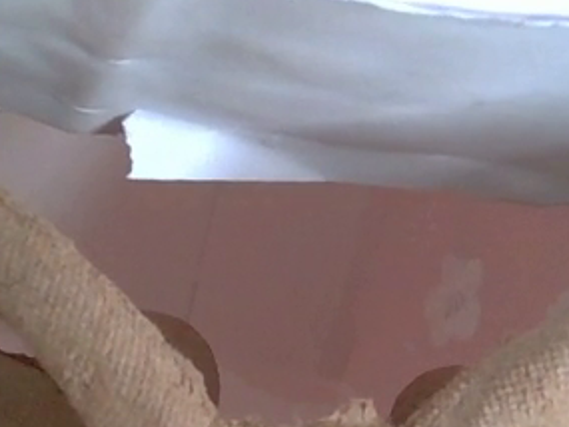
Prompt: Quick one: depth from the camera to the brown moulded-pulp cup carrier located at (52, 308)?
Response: 6.0 cm.

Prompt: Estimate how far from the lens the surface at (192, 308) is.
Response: 32.5 cm.

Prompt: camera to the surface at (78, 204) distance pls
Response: 31.5 cm.

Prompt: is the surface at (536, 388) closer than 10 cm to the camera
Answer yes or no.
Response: Yes.

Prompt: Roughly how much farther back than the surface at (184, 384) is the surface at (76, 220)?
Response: 25.4 cm.

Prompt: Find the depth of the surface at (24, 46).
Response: 7.2 cm.

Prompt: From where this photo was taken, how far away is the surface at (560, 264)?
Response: 38.6 cm.

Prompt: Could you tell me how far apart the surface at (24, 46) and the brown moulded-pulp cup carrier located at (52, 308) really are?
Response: 2.5 cm.

